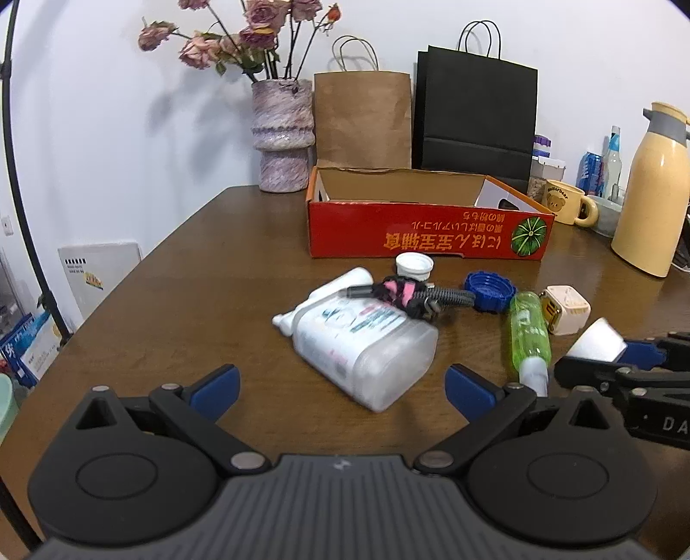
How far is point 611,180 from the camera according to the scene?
0.619m

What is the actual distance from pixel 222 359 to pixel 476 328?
0.215 meters

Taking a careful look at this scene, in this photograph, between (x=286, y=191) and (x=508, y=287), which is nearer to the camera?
(x=508, y=287)

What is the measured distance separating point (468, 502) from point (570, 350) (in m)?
0.148

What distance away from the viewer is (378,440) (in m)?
0.176

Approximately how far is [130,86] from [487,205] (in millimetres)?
905

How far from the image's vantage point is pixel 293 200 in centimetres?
58.6

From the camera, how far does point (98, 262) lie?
0.840 m

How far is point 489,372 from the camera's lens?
221mm

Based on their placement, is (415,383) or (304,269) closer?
(415,383)

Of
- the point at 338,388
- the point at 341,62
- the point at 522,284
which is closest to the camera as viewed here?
the point at 338,388

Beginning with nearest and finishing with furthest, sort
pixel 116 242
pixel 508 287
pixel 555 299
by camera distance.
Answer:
pixel 555 299 < pixel 508 287 < pixel 116 242

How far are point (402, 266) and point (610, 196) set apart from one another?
77.7cm

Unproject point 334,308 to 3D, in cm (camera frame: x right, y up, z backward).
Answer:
(-0.6, -1.4, -22.0)

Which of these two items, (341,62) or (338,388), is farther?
(341,62)

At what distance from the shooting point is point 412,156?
0.644m

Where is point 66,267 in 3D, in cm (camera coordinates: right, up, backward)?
(-101.2, 7.5, -85.1)

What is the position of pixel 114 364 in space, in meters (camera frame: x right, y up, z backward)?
(-0.191, -0.064, -0.214)

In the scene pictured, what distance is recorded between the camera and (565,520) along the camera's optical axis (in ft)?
0.111

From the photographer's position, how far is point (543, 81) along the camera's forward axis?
561 millimetres

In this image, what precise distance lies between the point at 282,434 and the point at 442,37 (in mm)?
784

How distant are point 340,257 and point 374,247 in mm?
42

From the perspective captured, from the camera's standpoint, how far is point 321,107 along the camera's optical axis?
1.972 feet
